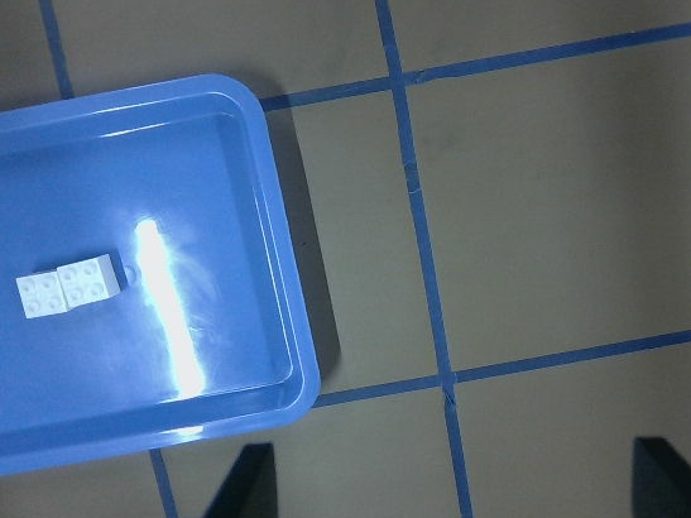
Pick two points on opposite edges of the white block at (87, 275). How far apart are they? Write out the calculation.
True size ≈ 3.1 cm
Edges: (83, 260), (94, 300)
Size in the image = √((94 − 83)² + (300 − 260)²) = 41 px
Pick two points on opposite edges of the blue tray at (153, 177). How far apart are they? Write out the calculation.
True size ≈ 26.1 cm
Edges: (100, 95), (163, 444)
Size in the image = √((163 − 100)² + (444 − 95)²) = 355 px
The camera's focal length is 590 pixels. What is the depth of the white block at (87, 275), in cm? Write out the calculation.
Distance from the camera = focal length × true size / size in the image = 590 × 3.1 / 41 = 44.6 cm
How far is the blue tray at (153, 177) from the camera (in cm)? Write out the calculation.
Distance from the camera = focal length × true size / size in the image = 590 × 26.1 / 355 = 43.4 cm
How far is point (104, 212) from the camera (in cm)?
45.2
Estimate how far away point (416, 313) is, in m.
0.47
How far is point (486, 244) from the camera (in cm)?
46.3
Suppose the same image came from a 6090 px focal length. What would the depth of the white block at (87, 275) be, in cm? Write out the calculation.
Distance from the camera = focal length × true size / size in the image = 6090 × 3.1 / 41 = 460.5 cm
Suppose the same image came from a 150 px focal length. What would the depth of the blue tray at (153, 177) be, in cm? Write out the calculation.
Distance from the camera = focal length × true size / size in the image = 150 × 26.1 / 355 = 11.0 cm
